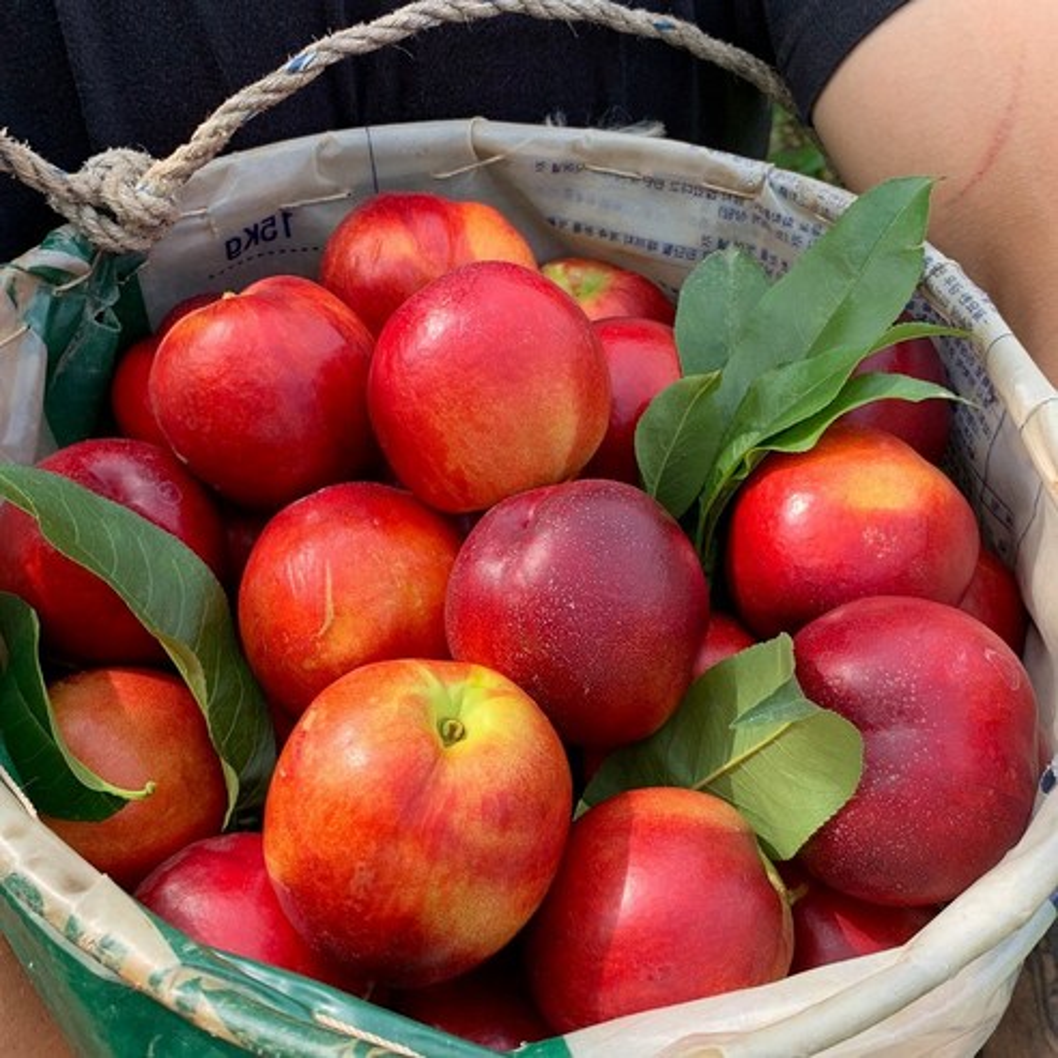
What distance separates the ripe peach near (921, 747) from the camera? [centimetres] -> 45.8cm
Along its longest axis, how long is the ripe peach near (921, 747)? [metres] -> 0.071m
